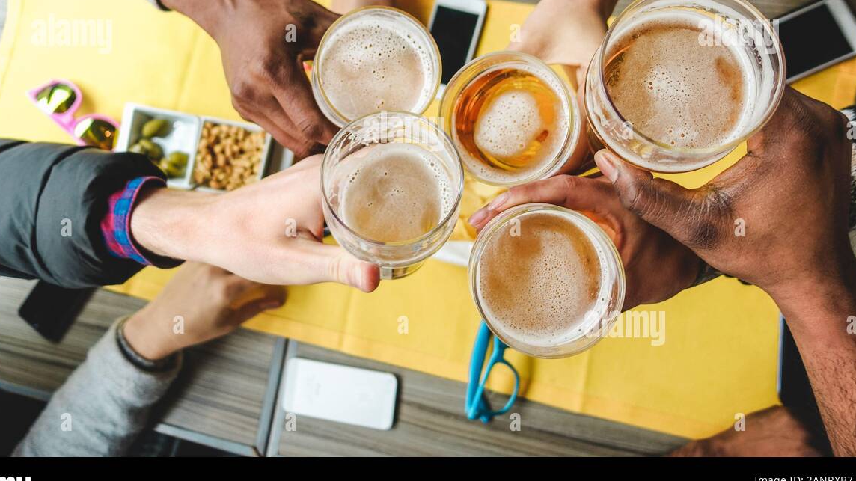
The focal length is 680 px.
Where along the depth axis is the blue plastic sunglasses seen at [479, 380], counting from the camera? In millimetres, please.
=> 777 millimetres.
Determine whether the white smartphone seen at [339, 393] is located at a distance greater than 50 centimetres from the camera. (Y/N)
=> Y.
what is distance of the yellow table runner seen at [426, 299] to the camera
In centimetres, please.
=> 80.3 centimetres.
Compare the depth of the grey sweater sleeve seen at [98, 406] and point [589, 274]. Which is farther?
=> The grey sweater sleeve seen at [98, 406].
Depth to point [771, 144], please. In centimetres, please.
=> 59.0 centimetres.
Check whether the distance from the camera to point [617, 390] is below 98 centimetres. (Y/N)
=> Y.
